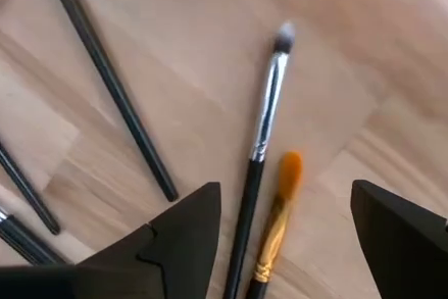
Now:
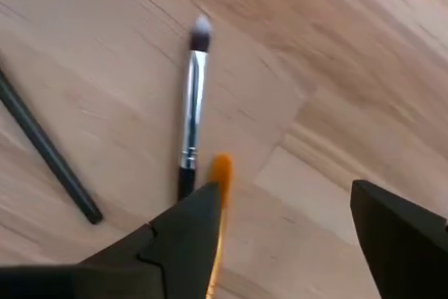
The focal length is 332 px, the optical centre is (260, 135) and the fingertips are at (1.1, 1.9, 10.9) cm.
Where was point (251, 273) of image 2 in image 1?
[305, 265]
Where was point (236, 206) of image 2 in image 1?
[301, 200]
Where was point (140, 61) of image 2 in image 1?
[226, 59]
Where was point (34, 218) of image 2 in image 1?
[120, 190]
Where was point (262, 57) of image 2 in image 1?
[339, 65]
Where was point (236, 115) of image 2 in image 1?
[309, 116]
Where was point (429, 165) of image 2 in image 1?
out of view
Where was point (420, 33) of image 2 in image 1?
out of view
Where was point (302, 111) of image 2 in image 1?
[371, 119]
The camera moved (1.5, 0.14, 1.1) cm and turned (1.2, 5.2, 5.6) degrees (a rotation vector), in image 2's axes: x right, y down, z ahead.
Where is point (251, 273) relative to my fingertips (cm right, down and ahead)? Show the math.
Match in image 1: (305, 265)
Lens distortion: small
Corrected for the turn = (305, 265) rotated by (-1.2, -5.2, -5.6) degrees = (288, 268)
Disparity in x = 288 - 251 = 37 px
Pixels from centre = 288 - 260 = 28 px
Depth = (focal length * move right - pixels from centre * move ahead) / disparity = (332 * 1.5 - 28 * 1.1) / 37 = (498 - 30.8) / 37 = 467.2 / 37 = 12.6 cm
Right of the camera = (x - centre x) * depth / focal length = (251 - 260) * 12.6 / 332 = -0.3 cm
Down from the camera = (y - centre y) * depth / focal length = (273 - 135) * 12.6 / 332 = 5.2 cm
Offset = (right, down, depth) - fingertips = (-0.3, 5.2, 12.6) - (1.1, 1.9, 10.9) = (-1.4, 3.3, 1.7) cm
Would closing now pinch that exact spot? no
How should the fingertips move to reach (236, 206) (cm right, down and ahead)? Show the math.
Match in image 1: (301, 200)
Lens distortion: small
Corrected for the turn = (301, 200) rotated by (-1.2, -5.2, -5.6) degrees = (277, 204)
Disparity in x = 277 - 236 = 41 px
Pixels from centre = 277 - 260 = 17 px
Depth = (focal length * move right - pixels from centre * move ahead) / disparity = (332 * 1.5 - 17 * 1.1) / 41 = (498 - 18.7) / 41 = 479.3 / 41 = 11.7 cm
Right of the camera = (x - centre x) * depth / focal length = (236 - 260) * 11.7 / 332 = -0.8 cm
Down from the camera = (y - centre y) * depth / focal length = (206 - 135) * 11.7 / 332 = 2.5 cm
Offset = (right, down, depth) - fingertips = (-0.8, 2.5, 11.7) - (1.1, 1.9, 10.9) = (-1.9, 0.6, 0.8) cm
Would closing now pinch that exact spot? maybe
